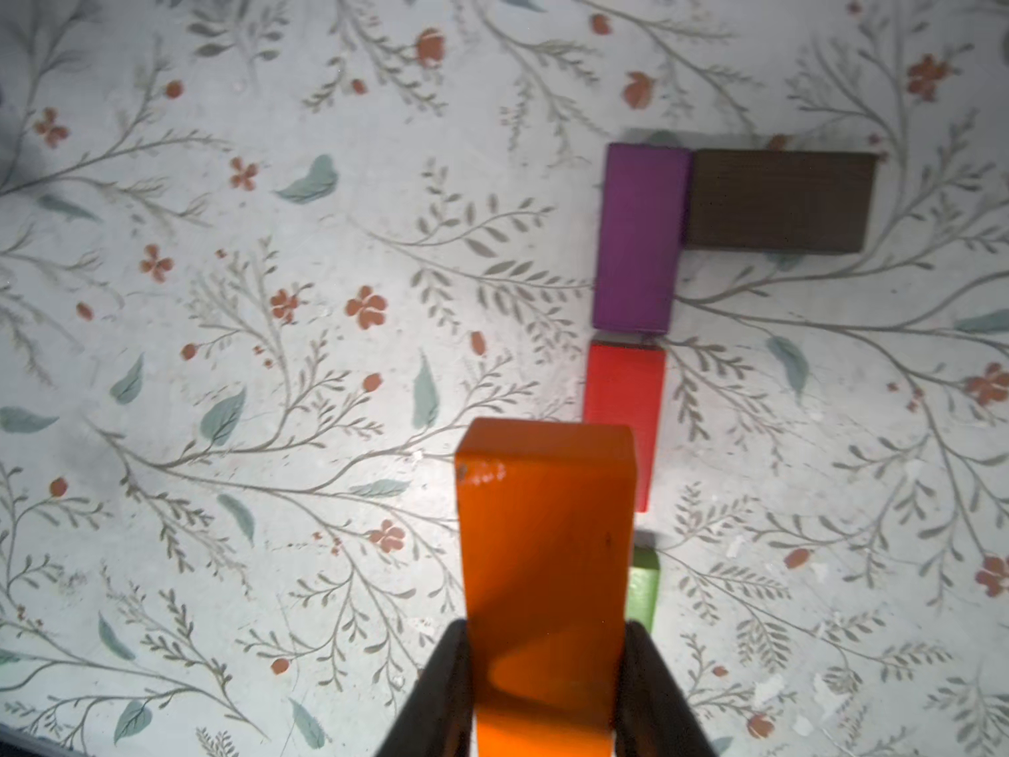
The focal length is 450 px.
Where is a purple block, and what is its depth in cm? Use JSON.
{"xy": [648, 173], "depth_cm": 15.2}
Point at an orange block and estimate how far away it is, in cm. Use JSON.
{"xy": [546, 477], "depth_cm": 6.9}
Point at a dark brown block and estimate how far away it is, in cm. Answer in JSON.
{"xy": [767, 201], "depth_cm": 15.0}
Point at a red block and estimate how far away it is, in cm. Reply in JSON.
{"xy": [626, 370], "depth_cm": 16.5}
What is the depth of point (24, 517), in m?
0.219
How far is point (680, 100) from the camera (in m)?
0.160
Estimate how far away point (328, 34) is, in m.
0.166
